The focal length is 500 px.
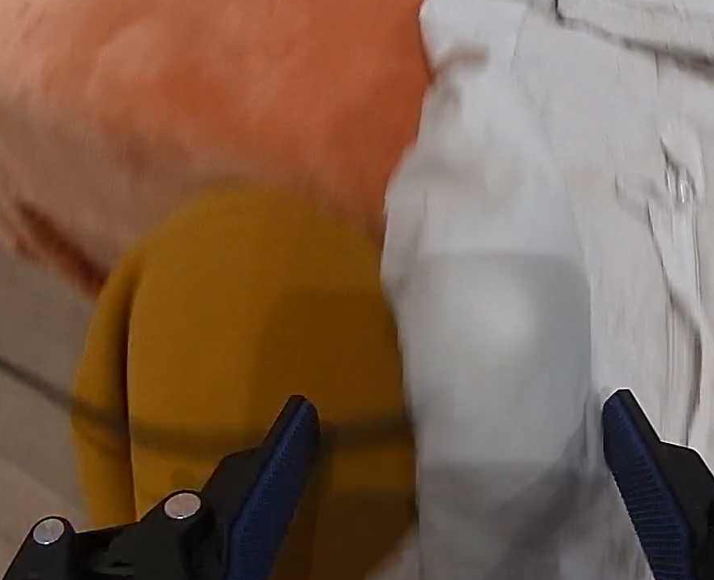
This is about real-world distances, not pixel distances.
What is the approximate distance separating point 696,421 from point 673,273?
62 millimetres

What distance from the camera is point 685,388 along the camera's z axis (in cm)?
16.1

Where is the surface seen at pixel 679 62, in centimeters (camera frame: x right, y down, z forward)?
(18.5, -13.8, 23.1)

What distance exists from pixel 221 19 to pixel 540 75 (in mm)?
168

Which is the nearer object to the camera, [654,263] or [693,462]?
[693,462]

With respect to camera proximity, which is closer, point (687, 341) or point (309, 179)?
point (687, 341)

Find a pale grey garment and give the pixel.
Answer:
(671, 186)

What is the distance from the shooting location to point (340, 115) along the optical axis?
0.731ft

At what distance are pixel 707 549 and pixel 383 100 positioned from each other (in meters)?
0.22

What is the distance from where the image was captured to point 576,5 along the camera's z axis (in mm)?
230

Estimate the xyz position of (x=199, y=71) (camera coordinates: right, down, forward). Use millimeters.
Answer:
(-81, -103, 221)

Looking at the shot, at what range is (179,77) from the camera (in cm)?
21.8

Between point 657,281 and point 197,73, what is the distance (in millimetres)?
228

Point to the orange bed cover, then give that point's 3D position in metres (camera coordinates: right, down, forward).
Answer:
(200,40), at (-0.086, -0.124, 0.227)

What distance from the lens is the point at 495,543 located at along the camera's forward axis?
0.11 metres

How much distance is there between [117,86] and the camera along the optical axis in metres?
0.21

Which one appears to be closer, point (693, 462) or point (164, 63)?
point (693, 462)

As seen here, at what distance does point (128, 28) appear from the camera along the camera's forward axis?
0.23m

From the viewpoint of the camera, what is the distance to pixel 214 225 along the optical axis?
0.608 ft
